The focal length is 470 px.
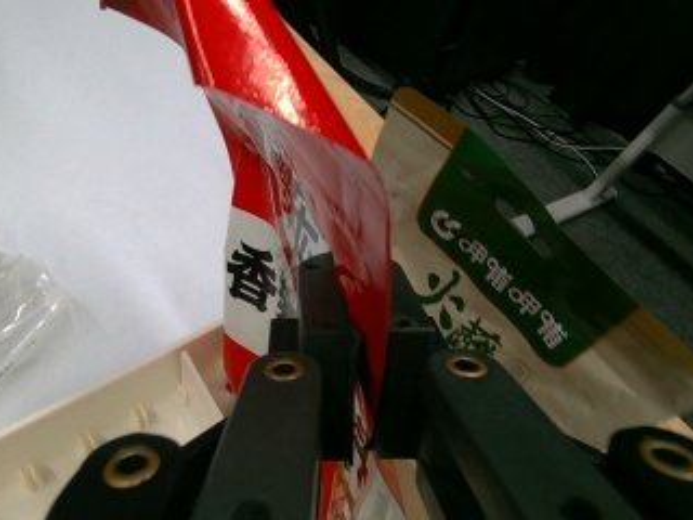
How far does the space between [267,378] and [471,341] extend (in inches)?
5.49

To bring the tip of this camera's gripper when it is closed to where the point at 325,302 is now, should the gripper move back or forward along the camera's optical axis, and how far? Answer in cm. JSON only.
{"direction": "back", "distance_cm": 2.7}

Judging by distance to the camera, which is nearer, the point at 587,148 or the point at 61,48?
the point at 61,48

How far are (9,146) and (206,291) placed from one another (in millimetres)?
180

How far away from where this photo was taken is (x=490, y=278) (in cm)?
17.3

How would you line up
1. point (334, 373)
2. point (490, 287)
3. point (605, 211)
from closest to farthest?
point (334, 373) → point (490, 287) → point (605, 211)

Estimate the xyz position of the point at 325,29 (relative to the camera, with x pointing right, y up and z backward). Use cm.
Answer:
(-6.9, 74.1, -150.6)

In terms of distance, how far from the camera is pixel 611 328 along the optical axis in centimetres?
14.1

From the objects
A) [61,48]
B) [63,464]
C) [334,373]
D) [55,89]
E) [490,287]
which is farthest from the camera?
[61,48]

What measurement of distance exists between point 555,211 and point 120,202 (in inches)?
57.60

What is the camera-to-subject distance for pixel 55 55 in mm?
375

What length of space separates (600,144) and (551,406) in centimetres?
197.5

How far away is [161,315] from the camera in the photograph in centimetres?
27.0

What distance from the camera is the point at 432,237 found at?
187 mm

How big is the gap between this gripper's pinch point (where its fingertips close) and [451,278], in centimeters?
8.7

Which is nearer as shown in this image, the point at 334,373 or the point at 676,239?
the point at 334,373

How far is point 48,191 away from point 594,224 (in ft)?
5.35

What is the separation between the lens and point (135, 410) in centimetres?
21.6

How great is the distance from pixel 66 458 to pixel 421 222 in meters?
0.19

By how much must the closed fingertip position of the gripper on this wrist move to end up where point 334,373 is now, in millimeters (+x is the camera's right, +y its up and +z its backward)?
(-1, -12, 37)

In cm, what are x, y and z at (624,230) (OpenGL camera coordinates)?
(90.0, 9.6, -161.1)

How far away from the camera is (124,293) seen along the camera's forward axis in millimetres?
271

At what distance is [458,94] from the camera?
185.0cm

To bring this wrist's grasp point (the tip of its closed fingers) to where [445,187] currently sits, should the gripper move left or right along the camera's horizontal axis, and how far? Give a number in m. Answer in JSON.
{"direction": "right", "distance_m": 0.036}

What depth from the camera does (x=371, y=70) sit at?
175.4cm

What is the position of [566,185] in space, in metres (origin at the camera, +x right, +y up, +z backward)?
(0.752, 0.258, -1.691)

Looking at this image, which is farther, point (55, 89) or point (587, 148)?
point (587, 148)
